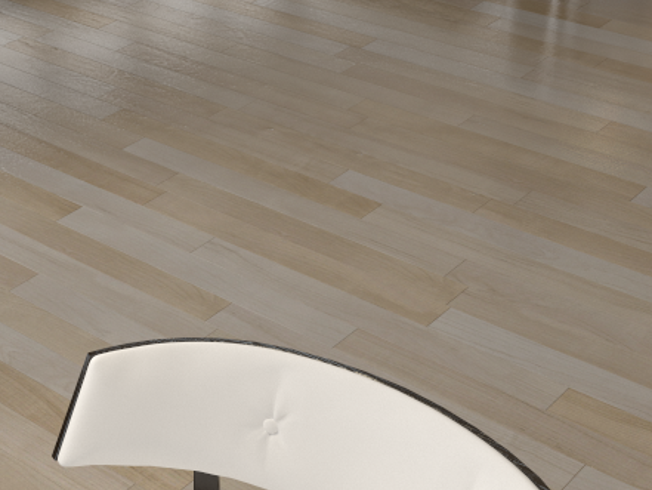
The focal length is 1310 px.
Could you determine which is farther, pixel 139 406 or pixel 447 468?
pixel 139 406

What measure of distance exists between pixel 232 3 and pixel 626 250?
6.50ft

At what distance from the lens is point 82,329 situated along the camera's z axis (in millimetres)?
2990

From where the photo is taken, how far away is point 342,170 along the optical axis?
3652 millimetres

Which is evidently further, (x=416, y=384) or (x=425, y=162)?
(x=425, y=162)

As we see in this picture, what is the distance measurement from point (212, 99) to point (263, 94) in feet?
0.54

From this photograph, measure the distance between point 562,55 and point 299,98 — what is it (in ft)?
2.95

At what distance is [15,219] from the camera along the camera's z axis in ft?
11.2

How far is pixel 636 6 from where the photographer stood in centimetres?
468

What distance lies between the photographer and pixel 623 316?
307 centimetres

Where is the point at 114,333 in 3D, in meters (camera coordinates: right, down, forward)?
(-0.49, 0.20, 2.97)

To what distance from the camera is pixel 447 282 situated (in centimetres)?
318

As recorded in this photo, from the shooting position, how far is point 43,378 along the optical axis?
2.83 meters

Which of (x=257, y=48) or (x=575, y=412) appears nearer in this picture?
(x=575, y=412)

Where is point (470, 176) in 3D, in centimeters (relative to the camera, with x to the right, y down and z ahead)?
(39, -19, 363)

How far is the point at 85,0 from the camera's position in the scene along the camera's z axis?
476 cm

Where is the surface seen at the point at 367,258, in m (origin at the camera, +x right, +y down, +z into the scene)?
(0.10, 0.03, 3.27)

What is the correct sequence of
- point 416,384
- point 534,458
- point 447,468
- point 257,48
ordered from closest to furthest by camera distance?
point 447,468 → point 534,458 → point 416,384 → point 257,48

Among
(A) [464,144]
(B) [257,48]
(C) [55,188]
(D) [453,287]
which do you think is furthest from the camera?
(B) [257,48]

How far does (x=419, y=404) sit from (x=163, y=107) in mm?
2451

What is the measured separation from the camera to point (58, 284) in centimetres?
314

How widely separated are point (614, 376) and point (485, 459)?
1317 mm

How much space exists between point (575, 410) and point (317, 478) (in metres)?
1.12
